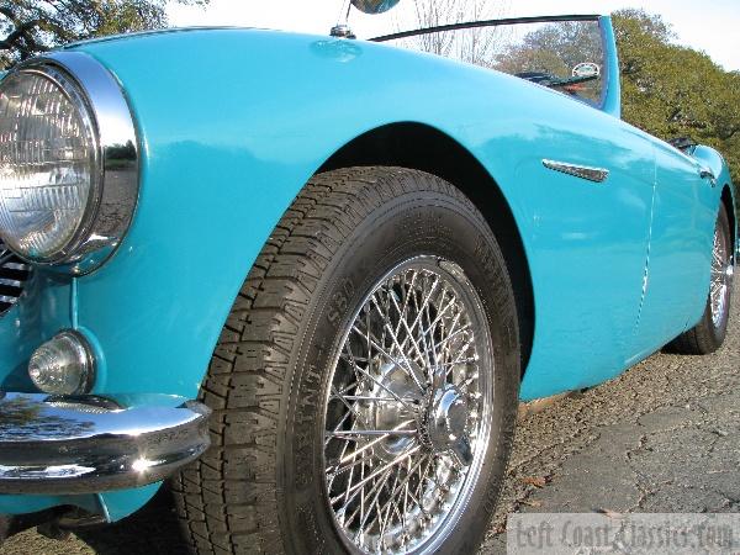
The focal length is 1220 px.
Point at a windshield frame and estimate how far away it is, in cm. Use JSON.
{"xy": [519, 21], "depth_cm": 272.0}
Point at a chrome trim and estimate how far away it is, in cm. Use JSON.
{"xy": [106, 157], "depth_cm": 137.3}
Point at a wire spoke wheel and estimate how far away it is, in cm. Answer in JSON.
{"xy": [408, 410], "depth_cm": 166.7}
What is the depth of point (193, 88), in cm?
143.1
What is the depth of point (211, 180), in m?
1.42
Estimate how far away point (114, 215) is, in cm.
138.7
